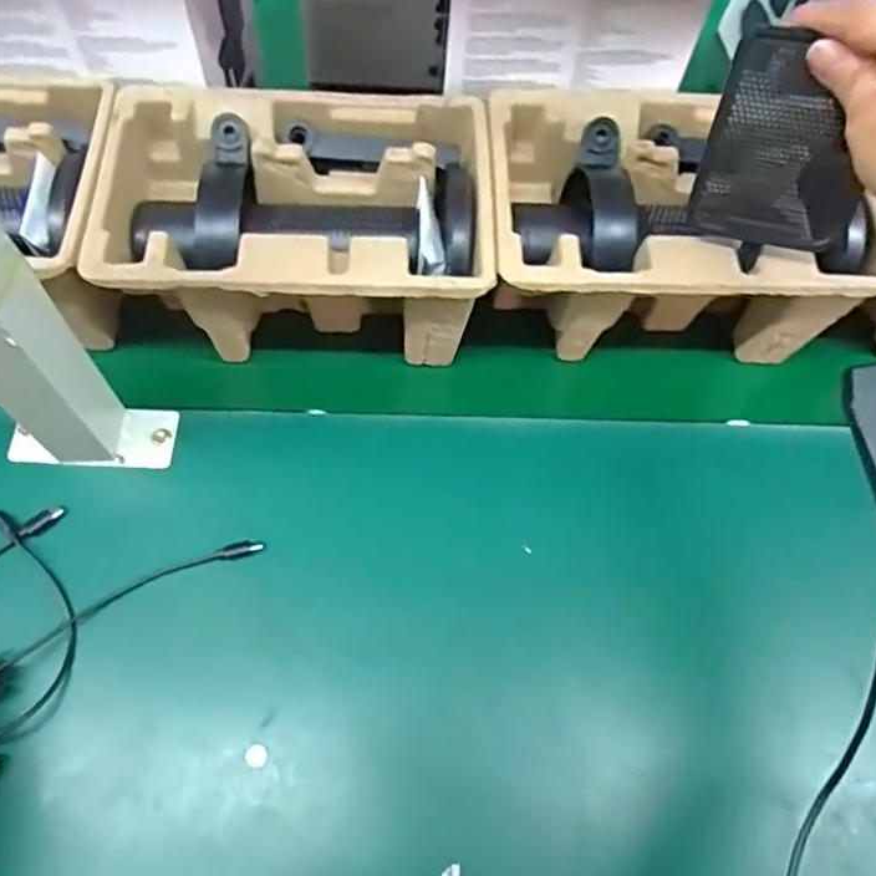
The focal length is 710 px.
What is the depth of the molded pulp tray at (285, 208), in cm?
45.7
